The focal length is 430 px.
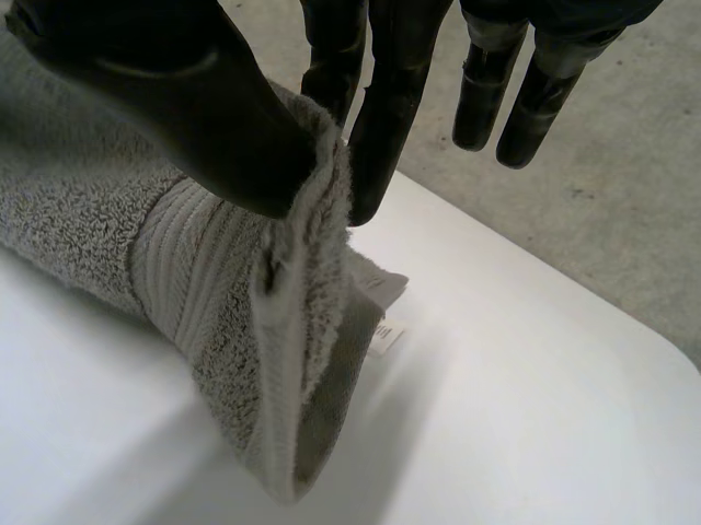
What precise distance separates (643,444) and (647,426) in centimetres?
3.1

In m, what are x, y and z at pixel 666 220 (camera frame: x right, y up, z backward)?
(0.414, 0.050, -0.553)

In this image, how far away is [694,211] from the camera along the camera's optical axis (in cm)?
53.8

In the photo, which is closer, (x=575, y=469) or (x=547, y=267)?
(x=575, y=469)

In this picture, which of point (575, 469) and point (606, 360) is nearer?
point (575, 469)

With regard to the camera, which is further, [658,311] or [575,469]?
[658,311]

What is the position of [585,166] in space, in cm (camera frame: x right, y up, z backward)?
(32.1, 12.4, -57.6)

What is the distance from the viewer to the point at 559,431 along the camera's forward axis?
1.133 ft

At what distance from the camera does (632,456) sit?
0.360 metres

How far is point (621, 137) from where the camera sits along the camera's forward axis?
54.9cm

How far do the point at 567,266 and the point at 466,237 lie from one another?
0.585ft

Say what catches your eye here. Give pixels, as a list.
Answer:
- small white label (386, 334)

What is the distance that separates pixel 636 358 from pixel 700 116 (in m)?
0.299

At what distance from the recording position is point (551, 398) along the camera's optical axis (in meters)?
0.369

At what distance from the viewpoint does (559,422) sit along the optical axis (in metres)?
0.352

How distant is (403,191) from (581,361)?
12.19 inches

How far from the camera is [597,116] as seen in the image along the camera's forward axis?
0.555m

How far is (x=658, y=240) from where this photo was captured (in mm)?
563
